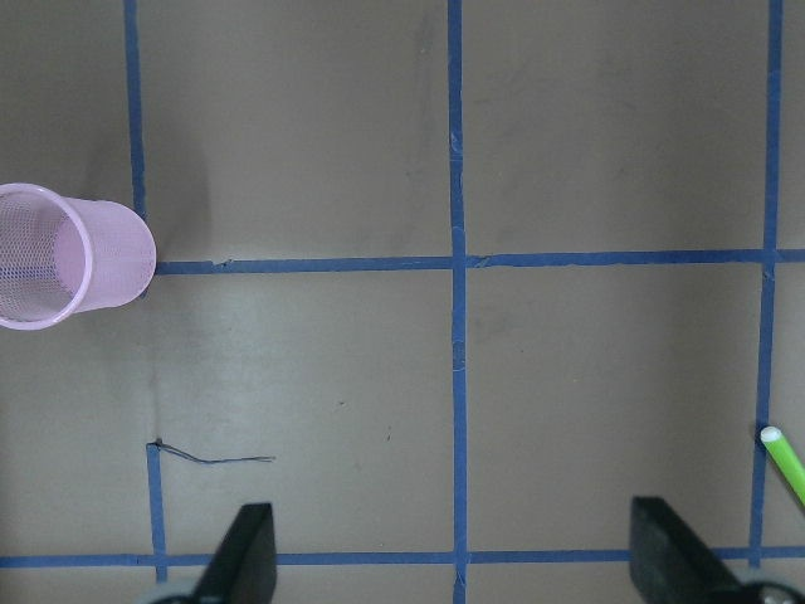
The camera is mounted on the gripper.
Operator: Could you tell me how far to the left or right the cup seen at x=63, y=254 is from the fingers in centimetres?
Robot: Just about 27.7cm to the left.
Operator: How far does the arm still need to advance before the fingertips are even with the cup seen at x=63, y=254 in centimetres?
Robot: About 30.0cm along the axis.
Operator: In the gripper's frame of reference, is the cup seen at x=63, y=254 up or down from the jaws' axis, and how much in centimetres?
Robot: The cup seen at x=63, y=254 is 6.2cm up.
